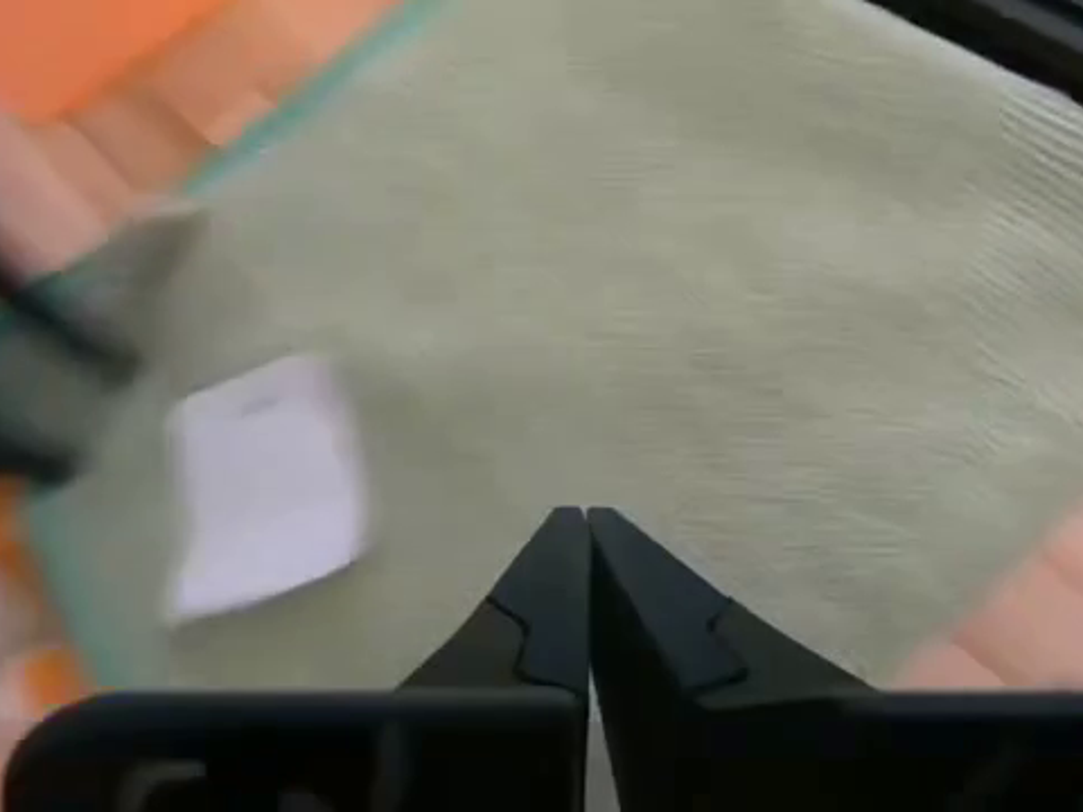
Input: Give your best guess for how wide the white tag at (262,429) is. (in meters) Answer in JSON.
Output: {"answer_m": 0.044}
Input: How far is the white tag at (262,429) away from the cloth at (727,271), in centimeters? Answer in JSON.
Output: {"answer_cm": 12.0}
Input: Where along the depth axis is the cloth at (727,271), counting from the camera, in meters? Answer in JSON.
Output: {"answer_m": 0.182}
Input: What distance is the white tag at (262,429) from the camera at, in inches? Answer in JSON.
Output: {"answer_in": 7.0}
